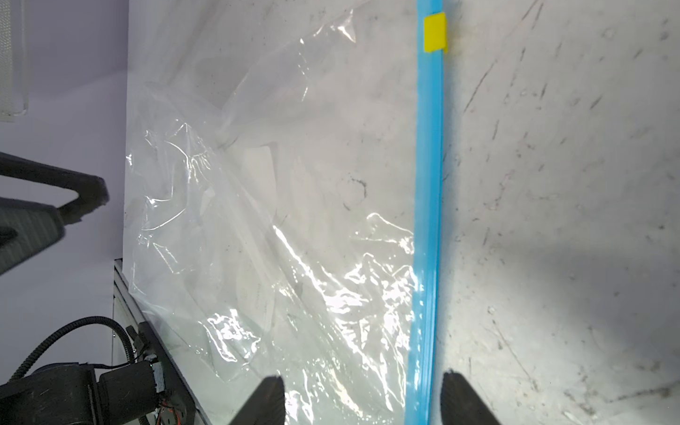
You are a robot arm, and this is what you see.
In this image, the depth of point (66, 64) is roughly 0.530 m.
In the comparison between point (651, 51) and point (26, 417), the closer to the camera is point (651, 51).
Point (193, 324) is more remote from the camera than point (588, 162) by 0.264 m.
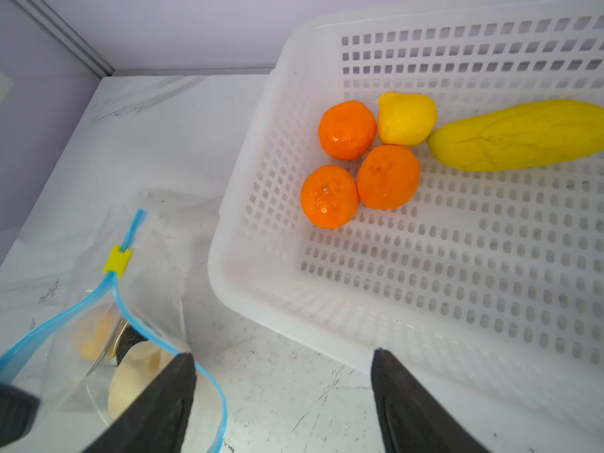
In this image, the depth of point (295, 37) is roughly 0.244 m.
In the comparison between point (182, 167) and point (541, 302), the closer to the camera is point (541, 302).
